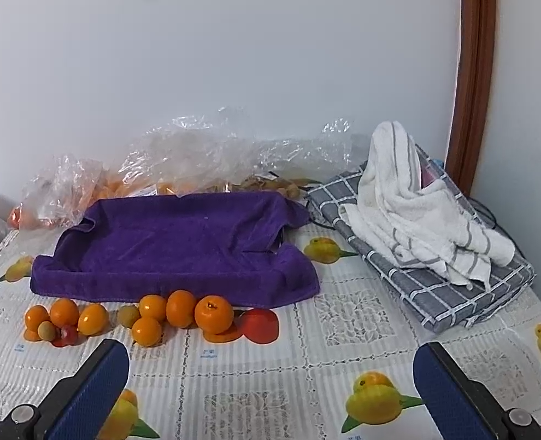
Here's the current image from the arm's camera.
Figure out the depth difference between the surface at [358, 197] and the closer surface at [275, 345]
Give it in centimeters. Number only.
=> 17.5
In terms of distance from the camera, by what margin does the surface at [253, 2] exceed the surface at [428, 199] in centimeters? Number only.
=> 11.1
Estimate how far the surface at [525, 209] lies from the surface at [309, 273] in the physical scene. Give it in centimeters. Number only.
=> 43.0
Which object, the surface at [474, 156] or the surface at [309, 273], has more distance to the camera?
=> surface at [474, 156]
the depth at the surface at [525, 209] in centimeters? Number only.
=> 48.3
